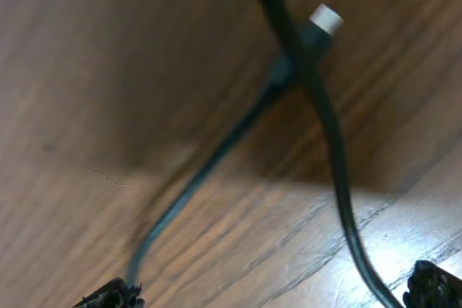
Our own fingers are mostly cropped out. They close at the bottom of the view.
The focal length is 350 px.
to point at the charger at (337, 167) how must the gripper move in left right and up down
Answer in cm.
3.1 cm to the right / 1.9 cm up
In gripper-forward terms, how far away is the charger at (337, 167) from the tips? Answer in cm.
Approx. 5.2 cm
